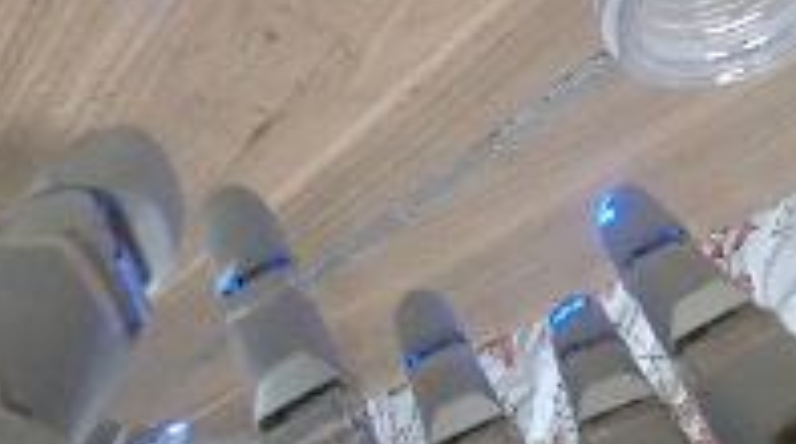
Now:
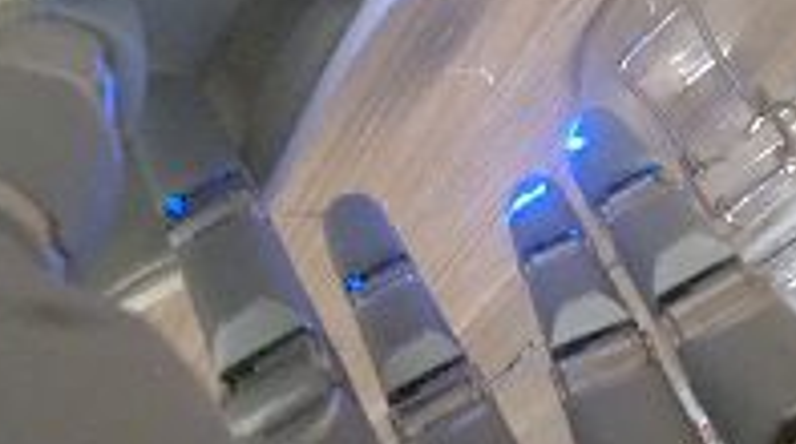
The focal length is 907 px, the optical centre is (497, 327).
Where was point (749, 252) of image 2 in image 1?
out of view
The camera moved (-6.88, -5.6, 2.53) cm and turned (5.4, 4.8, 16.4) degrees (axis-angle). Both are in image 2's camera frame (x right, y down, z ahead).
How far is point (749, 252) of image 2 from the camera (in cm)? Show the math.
Match in image 1: out of view, so can't triangulate
Depth ≈ 20.7 cm
